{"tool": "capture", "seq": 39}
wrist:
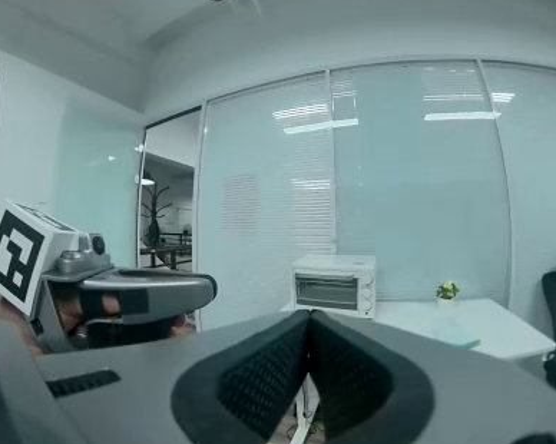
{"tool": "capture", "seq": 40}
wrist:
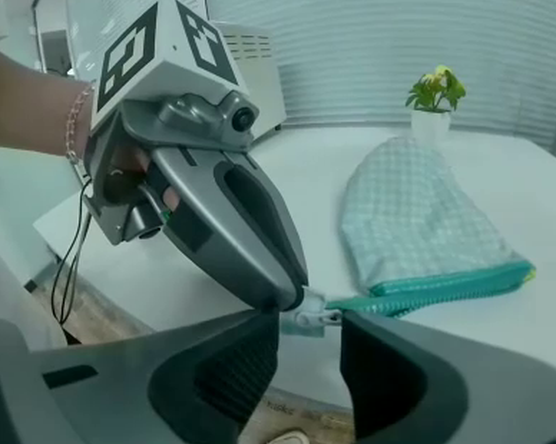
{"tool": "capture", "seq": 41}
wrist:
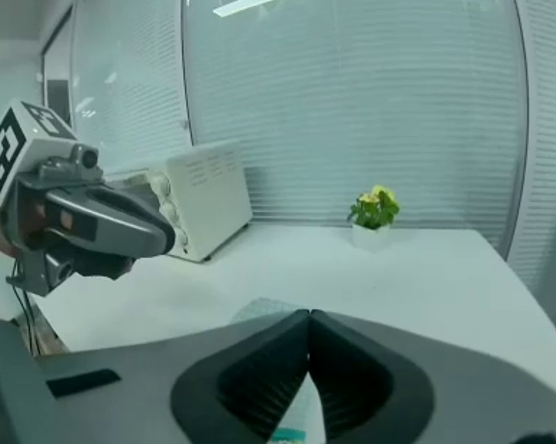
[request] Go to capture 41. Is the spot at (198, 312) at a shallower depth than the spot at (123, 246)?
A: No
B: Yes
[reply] A: No
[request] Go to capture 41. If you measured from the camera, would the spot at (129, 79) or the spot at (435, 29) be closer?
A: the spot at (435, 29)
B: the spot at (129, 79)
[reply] A: the spot at (435, 29)
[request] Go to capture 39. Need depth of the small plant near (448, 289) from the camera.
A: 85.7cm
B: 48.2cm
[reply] A: 85.7cm
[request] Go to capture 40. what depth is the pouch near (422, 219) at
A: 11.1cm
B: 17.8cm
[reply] B: 17.8cm
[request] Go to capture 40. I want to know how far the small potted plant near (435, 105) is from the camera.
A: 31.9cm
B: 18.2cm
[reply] A: 31.9cm
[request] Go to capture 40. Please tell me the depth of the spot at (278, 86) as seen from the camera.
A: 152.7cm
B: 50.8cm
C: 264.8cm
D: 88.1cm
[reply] B: 50.8cm
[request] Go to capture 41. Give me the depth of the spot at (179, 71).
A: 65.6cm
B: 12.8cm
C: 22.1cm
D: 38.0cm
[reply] A: 65.6cm
